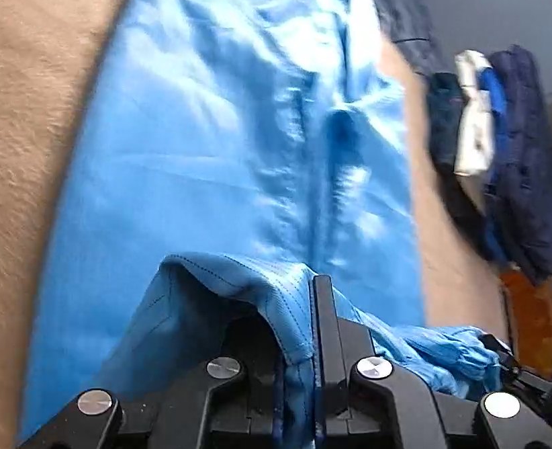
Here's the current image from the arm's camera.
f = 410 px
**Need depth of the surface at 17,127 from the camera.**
14.7 centimeters

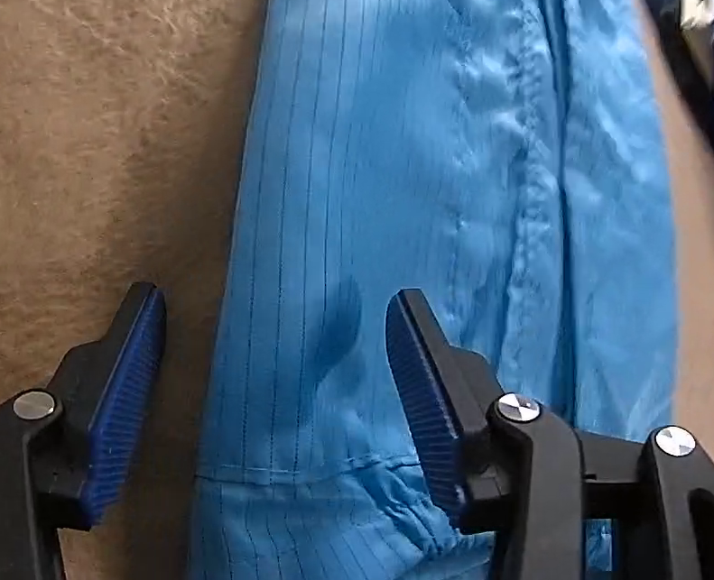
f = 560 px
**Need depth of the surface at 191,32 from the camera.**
12.7 centimeters

